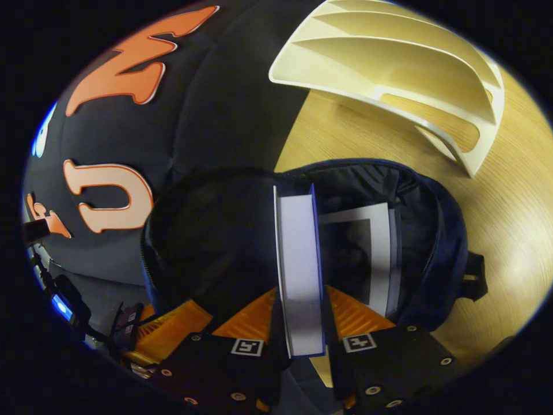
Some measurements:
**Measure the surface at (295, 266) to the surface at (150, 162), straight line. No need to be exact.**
around 45cm

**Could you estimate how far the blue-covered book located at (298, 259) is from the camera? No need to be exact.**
around 13cm

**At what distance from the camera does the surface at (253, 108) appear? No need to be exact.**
around 40cm

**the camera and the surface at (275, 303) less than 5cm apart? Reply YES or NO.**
NO

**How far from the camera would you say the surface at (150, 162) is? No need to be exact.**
around 37cm

